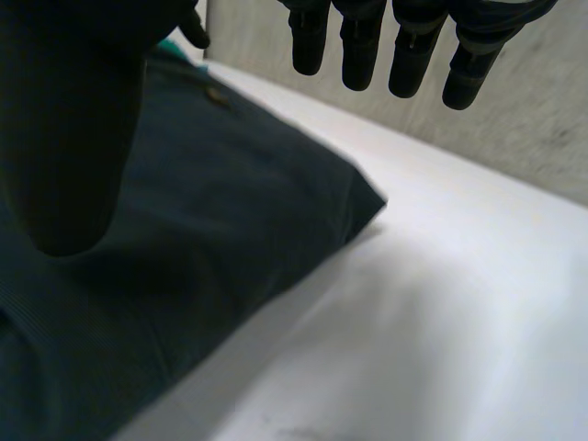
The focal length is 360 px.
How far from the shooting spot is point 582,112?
0.454 meters

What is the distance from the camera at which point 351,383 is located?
0.554ft

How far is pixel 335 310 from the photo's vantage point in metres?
0.208

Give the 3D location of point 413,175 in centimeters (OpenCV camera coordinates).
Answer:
(14.8, -5.1, 43.6)

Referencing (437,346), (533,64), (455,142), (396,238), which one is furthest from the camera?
(455,142)

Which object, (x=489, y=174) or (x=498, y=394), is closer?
(x=498, y=394)

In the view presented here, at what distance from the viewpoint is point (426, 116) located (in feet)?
1.931

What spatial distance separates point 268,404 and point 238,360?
0.025 m

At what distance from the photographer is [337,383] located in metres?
0.167

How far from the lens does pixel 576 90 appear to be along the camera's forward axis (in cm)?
45.3

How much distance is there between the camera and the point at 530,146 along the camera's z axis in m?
0.502

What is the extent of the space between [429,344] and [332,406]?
0.073 metres

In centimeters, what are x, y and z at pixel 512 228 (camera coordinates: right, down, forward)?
(22.0, 1.1, 35.7)

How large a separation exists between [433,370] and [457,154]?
0.467m

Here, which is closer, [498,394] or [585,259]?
[498,394]

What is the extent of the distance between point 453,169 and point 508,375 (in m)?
0.355

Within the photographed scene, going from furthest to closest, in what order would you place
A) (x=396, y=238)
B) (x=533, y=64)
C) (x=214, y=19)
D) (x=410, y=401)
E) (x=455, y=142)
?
1. (x=214, y=19)
2. (x=455, y=142)
3. (x=533, y=64)
4. (x=396, y=238)
5. (x=410, y=401)

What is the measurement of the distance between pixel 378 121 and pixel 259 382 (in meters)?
0.571

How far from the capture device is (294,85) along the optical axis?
0.755 metres

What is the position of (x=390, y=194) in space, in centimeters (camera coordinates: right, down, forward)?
(10.1, -2.3, 36.7)

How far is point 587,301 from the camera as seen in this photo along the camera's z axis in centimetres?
26.7

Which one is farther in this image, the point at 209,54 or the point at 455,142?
the point at 209,54

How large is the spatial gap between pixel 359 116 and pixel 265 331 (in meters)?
0.561
